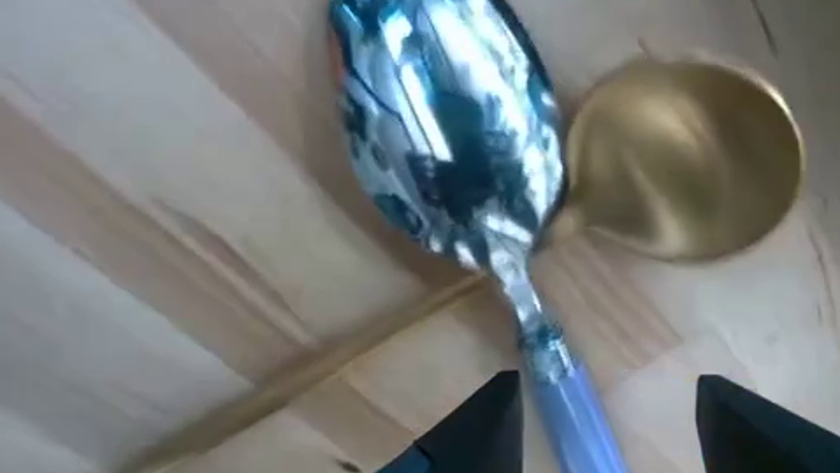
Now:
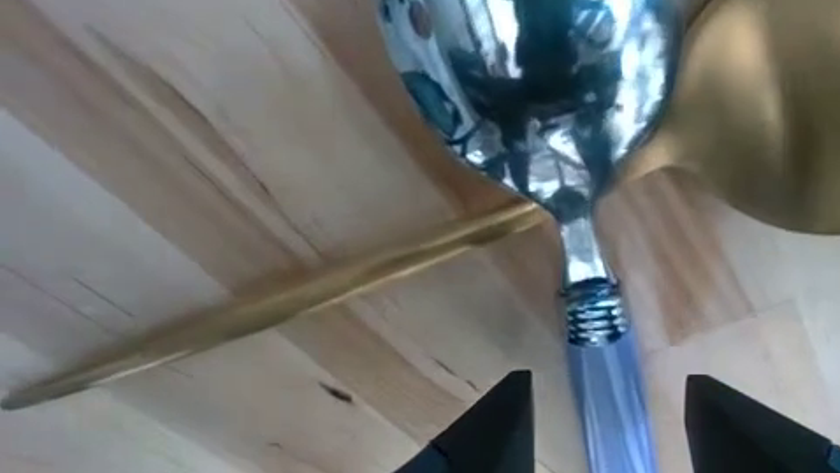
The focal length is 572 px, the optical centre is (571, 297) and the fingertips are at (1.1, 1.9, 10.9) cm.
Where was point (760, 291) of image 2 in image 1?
[682, 322]
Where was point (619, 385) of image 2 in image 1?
[583, 421]
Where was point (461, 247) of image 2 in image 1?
[430, 314]
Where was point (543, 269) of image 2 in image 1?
[501, 328]
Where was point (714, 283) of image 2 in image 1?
[644, 321]
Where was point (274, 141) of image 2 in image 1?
[284, 257]
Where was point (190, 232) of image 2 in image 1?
[220, 338]
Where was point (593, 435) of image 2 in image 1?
out of view
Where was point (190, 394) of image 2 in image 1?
out of view
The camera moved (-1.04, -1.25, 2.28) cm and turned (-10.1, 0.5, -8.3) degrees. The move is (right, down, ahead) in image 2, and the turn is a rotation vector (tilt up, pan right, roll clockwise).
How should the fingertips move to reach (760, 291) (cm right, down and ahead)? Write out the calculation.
Same point in image 1: (682, 322)
Lens distortion: small
Without the rotation = (682, 322) rotated by (10.1, -0.5, 8.3) degrees = (680, 237)
Shift in x = 680 - 760 = -80 px
Pixels from centre = 680 - 571 = 109 px
Depth = (focal length × move right - pixels from centre × move ahead) / shift = (572 × (-1.04) - 109 × 2.28) / (-80) = (-594.88 - 248.52) / (-80) = -843.4 / (-80) = 10.5 cm
Right of the camera = (x - centre x) × depth / focal length = (760 - 571) × 10.5 / 572 = 3.5 cm
Down from the camera = (y - centre y) × depth / focal length = (291 - 297) × 10.5 / 572 = -0.1 cm
From the fingertips = (right, down, depth) - fingertips = (3.5, -0.1, 10.5) - (1.1, 1.9, 10.9) = (2.4, -2.0, -0.4) cm
Is that point where the fingertips would close? no
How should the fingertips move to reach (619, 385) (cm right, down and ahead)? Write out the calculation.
Same point in image 1: (583, 421)
Lens distortion: small
Without the rotation = (583, 421) rotated by (10.1, -0.5, 8.3) degrees = (567, 319)
Shift in y = 319 - 385 = -66 px
Pixels from centre = 319 - 297 = 22 px
Depth = (focal length × move down - pixels from centre × move ahead) / shift = (572 × (-1.25) - 22 × 2.28) / (-66) = (-715 - 50.16) / (-66) = -765.16 / (-66) = 11.6 cm
Right of the camera = (x - centre x) × depth / focal length = (619 - 571) × 11.6 / 572 = 1.0 cm
Down from the camera = (y - centre y) × depth / focal length = (385 - 297) × 11.6 / 572 = 1.8 cm
From the fingertips = (right, down, depth) - fingertips = (1.0, 1.8, 11.6) - (1.1, 1.9, 10.9) = (-0.1, -0.1, 0.7) cm
Is that point where the fingertips would close? maybe
